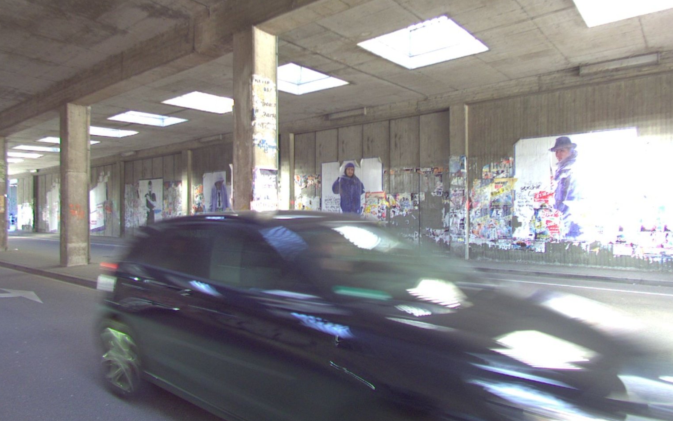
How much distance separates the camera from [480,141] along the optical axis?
12962 millimetres

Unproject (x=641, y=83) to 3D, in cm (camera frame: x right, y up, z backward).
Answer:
(716, 290, -1070)

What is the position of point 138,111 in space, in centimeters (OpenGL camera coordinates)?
(-673, 325, -1466)

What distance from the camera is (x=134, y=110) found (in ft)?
47.3

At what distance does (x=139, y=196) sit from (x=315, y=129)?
45.3 feet

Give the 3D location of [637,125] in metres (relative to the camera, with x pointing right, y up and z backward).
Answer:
(7.07, 1.94, -10.71)

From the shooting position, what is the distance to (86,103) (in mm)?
10852

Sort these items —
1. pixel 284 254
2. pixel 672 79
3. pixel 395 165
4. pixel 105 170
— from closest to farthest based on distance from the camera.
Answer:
pixel 284 254, pixel 672 79, pixel 395 165, pixel 105 170

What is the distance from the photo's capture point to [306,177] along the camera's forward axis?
17.1 m

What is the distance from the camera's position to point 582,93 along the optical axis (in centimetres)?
1140

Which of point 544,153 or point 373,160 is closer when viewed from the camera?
point 544,153

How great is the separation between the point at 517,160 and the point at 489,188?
3.42 ft

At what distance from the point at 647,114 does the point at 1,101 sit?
1757 centimetres

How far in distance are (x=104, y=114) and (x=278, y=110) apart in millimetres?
10635

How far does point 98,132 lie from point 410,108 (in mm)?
14043

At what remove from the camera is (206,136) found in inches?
788

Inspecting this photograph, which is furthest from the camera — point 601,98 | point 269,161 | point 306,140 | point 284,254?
point 306,140

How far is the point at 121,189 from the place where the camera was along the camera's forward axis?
26.1 meters

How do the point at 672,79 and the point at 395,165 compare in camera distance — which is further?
the point at 395,165

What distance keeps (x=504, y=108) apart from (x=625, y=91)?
2.78 m

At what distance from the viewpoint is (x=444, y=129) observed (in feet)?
45.0

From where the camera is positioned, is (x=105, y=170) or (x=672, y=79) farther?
(x=105, y=170)

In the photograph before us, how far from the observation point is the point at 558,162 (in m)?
11.7
